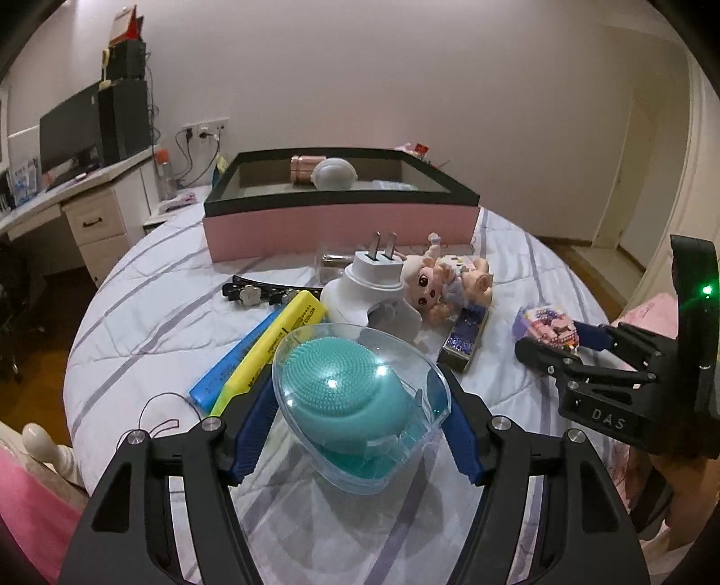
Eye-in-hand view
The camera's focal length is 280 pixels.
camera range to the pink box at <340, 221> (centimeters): 24.6
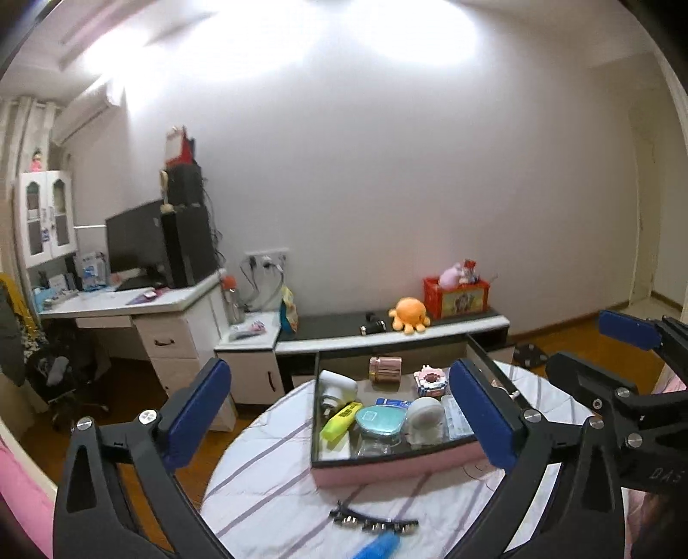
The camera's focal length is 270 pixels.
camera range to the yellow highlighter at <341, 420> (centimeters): 30.8
